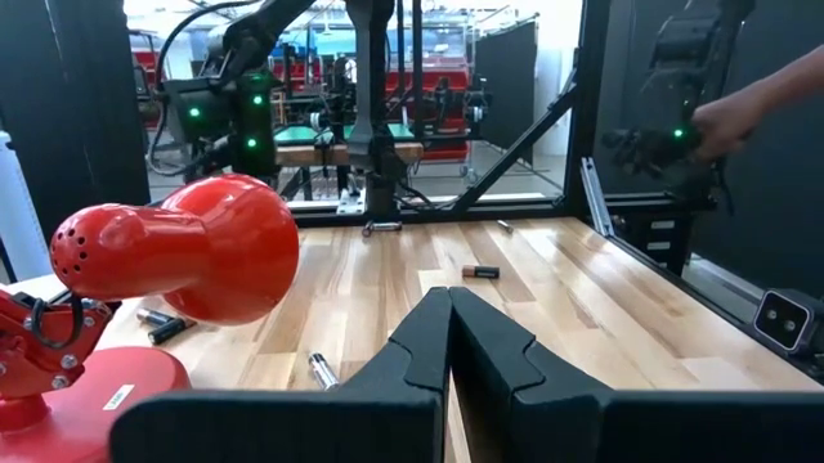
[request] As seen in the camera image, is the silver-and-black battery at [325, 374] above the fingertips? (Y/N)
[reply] N.
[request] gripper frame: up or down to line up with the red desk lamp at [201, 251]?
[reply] down
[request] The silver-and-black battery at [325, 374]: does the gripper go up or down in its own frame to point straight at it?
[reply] down
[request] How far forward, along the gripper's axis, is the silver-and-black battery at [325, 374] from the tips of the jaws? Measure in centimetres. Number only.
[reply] 19.9
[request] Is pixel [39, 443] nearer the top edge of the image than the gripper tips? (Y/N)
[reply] N.
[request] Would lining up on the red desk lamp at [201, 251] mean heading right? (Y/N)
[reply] N.
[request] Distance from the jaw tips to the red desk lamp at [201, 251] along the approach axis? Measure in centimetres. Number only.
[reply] 16.0
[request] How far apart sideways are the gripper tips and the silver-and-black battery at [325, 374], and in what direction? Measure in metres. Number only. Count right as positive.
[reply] -0.089
